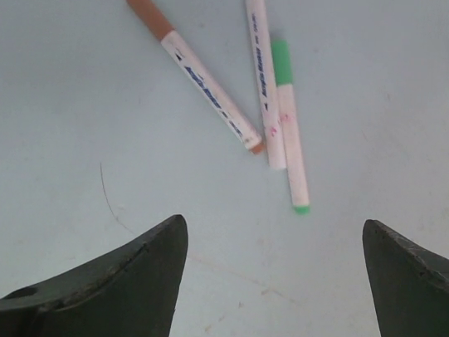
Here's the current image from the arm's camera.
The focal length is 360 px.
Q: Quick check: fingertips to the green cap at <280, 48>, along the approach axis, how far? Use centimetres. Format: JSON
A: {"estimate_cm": 15.1}
